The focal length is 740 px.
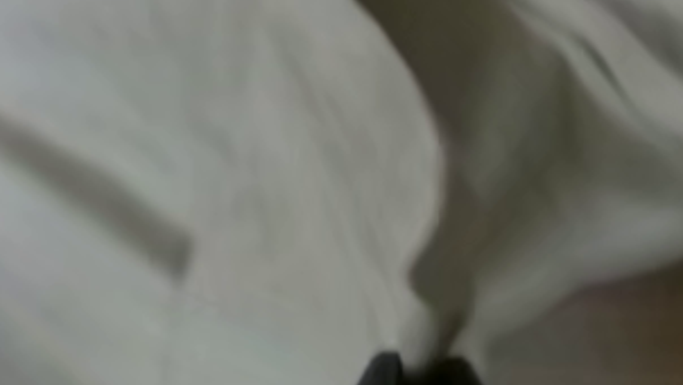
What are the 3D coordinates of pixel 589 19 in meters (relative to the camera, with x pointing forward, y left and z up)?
(0.121, -0.043, 0.030)

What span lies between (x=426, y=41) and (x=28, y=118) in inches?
5.24

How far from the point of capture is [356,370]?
7.14 inches

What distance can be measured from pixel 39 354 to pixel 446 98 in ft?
0.610

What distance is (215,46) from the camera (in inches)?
6.71

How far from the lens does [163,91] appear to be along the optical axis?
0.608 feet

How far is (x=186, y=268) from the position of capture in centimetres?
20.5

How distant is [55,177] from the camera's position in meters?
0.224

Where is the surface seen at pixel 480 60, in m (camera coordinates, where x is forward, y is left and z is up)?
(0.135, -0.026, 0.025)

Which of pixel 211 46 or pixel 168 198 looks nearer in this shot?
pixel 211 46

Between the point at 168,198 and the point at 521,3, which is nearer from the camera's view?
the point at 521,3

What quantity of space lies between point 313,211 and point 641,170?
0.076 m

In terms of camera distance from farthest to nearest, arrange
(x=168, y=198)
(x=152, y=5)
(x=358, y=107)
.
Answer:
(x=168, y=198) > (x=152, y=5) > (x=358, y=107)

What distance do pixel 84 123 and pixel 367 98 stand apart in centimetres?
9.2

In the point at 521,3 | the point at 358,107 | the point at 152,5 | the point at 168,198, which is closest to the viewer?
the point at 521,3

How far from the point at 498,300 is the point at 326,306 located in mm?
46

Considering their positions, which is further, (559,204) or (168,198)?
(168,198)

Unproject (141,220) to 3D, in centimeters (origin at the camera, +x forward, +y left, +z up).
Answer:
(20.8, 5.3, -0.7)

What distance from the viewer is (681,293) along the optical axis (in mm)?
129

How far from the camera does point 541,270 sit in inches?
5.63

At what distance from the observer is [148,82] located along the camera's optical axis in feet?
0.615

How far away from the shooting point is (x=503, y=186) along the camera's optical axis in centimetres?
14.0
